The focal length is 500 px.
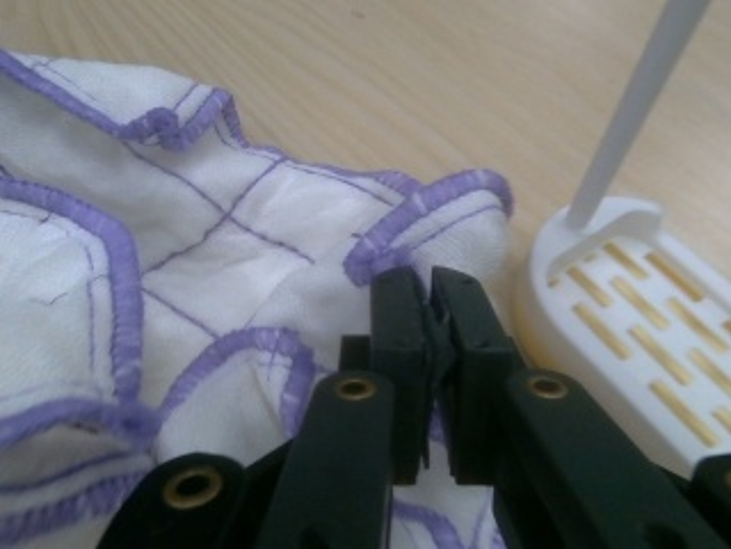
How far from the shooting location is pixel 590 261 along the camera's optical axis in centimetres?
16.7

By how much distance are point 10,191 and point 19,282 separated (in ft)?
0.087

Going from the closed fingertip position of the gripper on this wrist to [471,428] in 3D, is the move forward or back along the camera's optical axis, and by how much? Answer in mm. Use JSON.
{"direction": "back", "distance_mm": 37}

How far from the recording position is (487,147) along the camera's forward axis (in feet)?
0.702

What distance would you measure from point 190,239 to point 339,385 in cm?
11.0

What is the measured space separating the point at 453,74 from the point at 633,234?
0.397ft

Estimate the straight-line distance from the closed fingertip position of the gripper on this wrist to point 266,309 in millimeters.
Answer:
43

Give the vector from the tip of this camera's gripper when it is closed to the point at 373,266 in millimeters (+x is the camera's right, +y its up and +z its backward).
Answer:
(-9, 8, 0)

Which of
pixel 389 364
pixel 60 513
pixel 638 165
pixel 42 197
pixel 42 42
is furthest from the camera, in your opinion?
pixel 42 42

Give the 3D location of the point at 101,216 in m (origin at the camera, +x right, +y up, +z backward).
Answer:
(-0.075, 0.017, -0.142)

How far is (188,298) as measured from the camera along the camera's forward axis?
0.154 m

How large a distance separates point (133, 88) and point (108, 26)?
159 millimetres

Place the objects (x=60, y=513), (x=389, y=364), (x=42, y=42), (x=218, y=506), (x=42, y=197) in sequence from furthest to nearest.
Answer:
(x=42, y=42), (x=42, y=197), (x=60, y=513), (x=389, y=364), (x=218, y=506)

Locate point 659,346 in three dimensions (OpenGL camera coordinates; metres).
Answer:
(0.090, -0.022, -0.150)

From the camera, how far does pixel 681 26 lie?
99 mm

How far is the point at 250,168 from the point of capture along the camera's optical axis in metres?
0.169

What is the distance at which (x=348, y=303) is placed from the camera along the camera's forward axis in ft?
0.416

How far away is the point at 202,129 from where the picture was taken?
161 mm

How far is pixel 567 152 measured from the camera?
213 millimetres

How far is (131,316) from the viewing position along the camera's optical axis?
5.03 inches

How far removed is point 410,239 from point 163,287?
0.287 feet

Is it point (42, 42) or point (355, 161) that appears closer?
point (355, 161)

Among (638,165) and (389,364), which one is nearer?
(389,364)

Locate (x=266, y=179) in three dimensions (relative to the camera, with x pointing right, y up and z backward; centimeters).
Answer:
(-3.3, 3.2, -16.8)

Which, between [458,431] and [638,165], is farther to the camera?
[638,165]

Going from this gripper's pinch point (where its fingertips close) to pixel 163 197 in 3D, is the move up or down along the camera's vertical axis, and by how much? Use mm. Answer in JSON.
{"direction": "up", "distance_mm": 30}
